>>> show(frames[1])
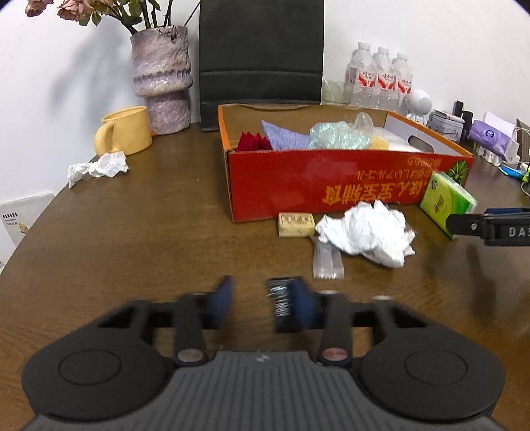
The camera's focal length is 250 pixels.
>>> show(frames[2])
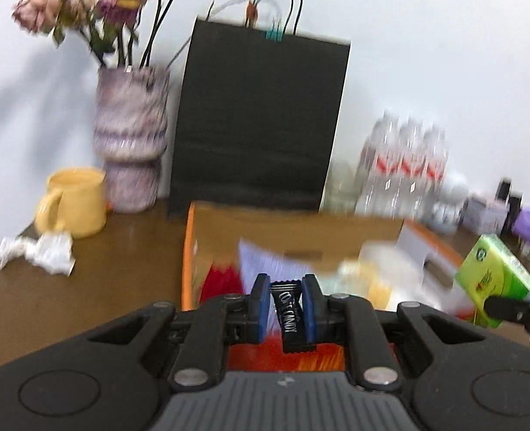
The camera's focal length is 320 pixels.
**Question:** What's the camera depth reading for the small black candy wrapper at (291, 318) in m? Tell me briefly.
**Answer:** The depth is 0.119 m.

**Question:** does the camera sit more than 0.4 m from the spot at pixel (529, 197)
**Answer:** yes

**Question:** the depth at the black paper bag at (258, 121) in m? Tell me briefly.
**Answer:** Around 0.500 m.

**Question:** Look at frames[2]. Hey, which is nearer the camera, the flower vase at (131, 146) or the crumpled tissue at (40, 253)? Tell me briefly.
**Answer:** The crumpled tissue is closer.

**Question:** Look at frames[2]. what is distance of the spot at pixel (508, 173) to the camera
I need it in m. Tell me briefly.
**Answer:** Roughly 0.724 m.

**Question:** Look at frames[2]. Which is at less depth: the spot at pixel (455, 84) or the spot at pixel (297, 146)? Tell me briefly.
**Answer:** The spot at pixel (297, 146) sits closer.

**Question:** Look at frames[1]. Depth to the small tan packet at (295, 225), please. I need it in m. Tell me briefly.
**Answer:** About 0.216 m.

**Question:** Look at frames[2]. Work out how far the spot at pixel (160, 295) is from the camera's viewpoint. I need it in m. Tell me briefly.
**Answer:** Looks like 0.350 m.

